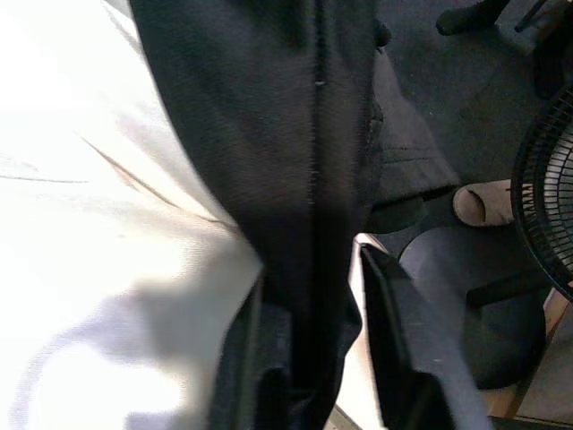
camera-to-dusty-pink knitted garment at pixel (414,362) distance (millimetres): No dusty-pink knitted garment in this image
